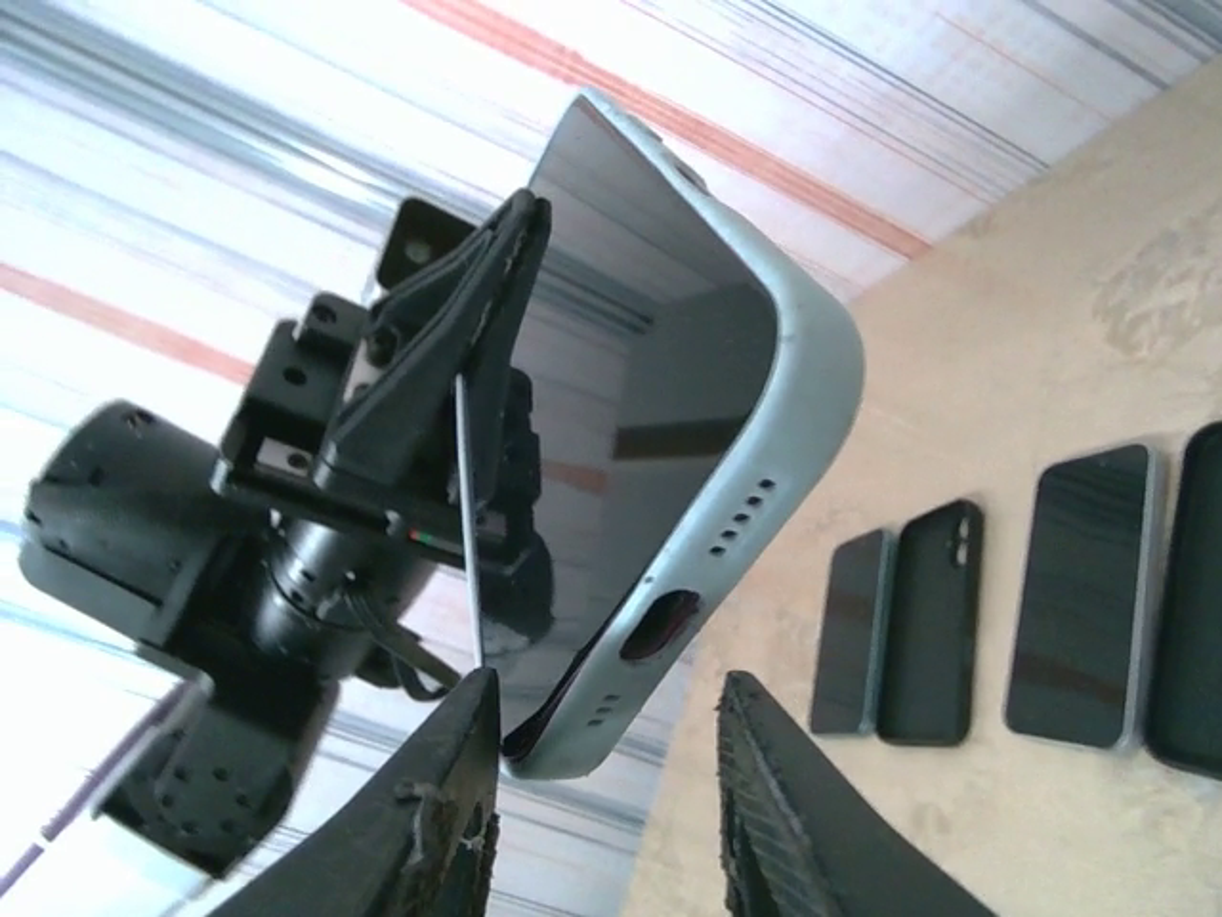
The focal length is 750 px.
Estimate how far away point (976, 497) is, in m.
0.476
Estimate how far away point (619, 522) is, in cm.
9.1
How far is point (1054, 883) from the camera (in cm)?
32.6
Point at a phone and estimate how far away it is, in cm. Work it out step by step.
Position in the image: (1083, 612)
Edge pixels: (1068, 741), (1110, 450)
Apparent size = √((1110 − 1068)² + (741 − 450)²) = 294 px
Physical size ≈ 14.5 cm
Distance = focal length × physical size / apparent size = 750 × 14.5 / 294 = 37.0 cm
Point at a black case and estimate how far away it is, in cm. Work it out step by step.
Position in the image: (1186, 686)
Edge pixels: (1183, 453), (1183, 768)
Apparent size = 768 − 453 = 315 px
Physical size ≈ 13.6 cm
Distance = focal length × physical size / apparent size = 750 × 13.6 / 315 = 32.4 cm
